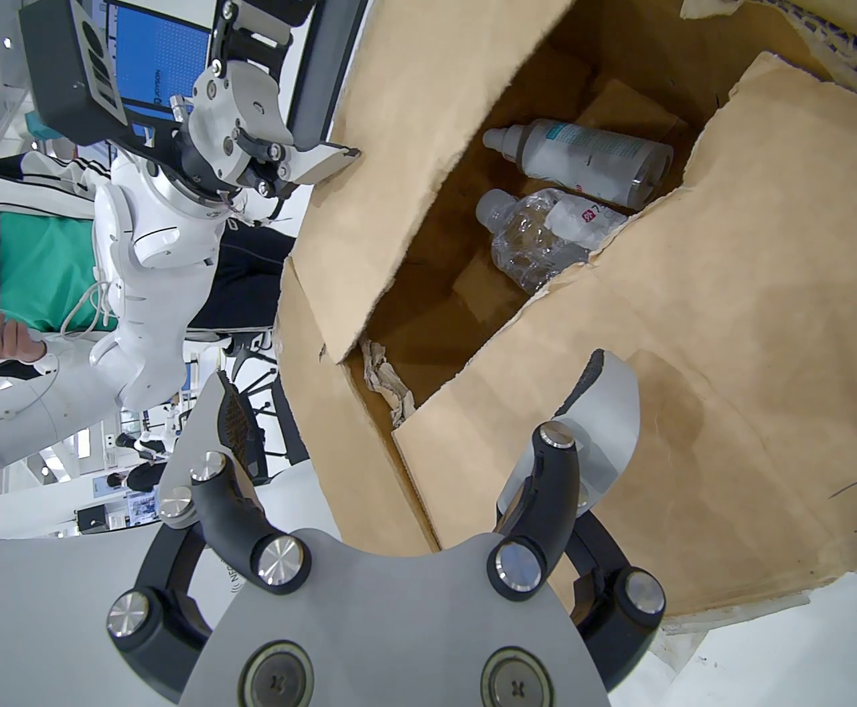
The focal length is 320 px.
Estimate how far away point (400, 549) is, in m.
0.205
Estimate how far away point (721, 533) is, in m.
0.088
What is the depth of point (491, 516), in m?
0.154
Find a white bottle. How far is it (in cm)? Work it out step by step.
Position in the image: (582, 161)
Endpoints: (567, 187), (583, 126)
Size in the image = sqrt((583 - 567)**2 + (187 - 126)**2) = 63 px
Physical size ~ 4.0 cm
Depth = focal length * physical size / size in the image = 320 * 4.0 / 63 = 20.3 cm
